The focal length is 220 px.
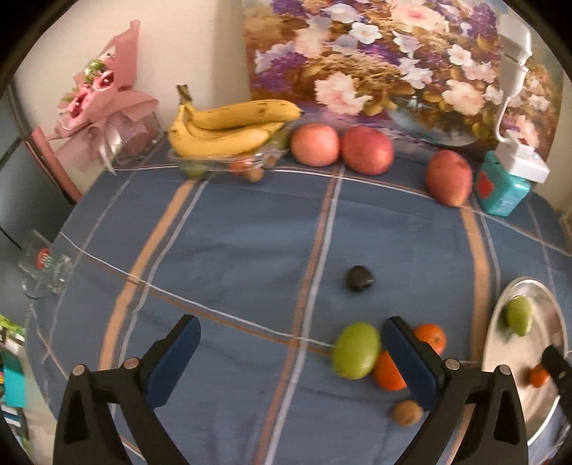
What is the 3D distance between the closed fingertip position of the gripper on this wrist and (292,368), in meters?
0.083

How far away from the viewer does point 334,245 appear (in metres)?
0.233

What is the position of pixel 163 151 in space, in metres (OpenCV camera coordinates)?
(-0.278, -0.223, 0.394)

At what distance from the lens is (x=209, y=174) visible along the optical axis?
306 millimetres

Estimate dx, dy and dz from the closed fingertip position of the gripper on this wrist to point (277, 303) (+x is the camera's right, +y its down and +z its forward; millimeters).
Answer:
(-11, 16, 77)

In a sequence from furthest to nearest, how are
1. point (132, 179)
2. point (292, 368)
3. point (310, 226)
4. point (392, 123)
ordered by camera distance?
point (132, 179) > point (392, 123) > point (310, 226) > point (292, 368)

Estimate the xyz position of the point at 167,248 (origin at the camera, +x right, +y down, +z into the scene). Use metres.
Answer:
(-0.157, -0.004, 0.254)

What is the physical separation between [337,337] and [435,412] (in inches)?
5.87

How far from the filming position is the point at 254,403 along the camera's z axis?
16.1cm

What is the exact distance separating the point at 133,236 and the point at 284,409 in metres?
0.304

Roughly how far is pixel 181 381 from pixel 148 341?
6.1 centimetres

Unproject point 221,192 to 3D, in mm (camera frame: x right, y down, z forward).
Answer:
(-95, -84, 293)

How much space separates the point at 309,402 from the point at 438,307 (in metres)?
0.157

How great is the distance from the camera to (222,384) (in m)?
0.170

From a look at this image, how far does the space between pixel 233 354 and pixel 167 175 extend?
32.5 cm

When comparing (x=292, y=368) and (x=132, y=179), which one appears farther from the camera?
(x=132, y=179)

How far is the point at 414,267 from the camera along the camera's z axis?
0.685 ft

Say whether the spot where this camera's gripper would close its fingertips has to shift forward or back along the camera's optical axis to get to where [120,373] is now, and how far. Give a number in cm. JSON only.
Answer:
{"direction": "back", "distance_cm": 7.8}

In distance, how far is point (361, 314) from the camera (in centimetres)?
19.4

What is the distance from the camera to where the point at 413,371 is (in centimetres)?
7.0

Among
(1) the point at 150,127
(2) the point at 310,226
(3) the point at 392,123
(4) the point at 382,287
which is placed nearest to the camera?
(4) the point at 382,287

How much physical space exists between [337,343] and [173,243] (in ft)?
0.743

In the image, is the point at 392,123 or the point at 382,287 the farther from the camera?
the point at 392,123

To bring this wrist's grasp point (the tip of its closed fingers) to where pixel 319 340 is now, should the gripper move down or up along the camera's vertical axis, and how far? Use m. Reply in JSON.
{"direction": "down", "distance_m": 0.046}

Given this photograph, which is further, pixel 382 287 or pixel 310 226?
pixel 310 226

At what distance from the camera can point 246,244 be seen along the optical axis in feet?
0.802

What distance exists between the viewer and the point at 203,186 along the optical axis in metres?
0.304
